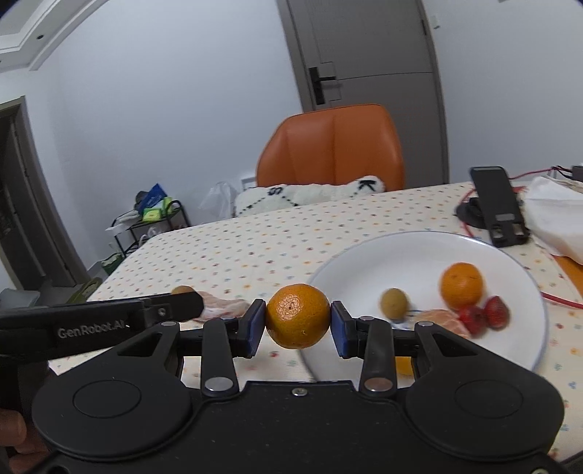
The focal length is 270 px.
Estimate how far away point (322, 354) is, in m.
0.19
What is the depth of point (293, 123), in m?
0.84
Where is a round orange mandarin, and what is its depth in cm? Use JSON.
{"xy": [298, 316], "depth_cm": 12.2}
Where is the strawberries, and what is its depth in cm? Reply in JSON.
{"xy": [489, 314], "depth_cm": 17.2}
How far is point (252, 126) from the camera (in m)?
1.61
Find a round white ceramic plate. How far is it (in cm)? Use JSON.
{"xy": [364, 266], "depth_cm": 26.9}
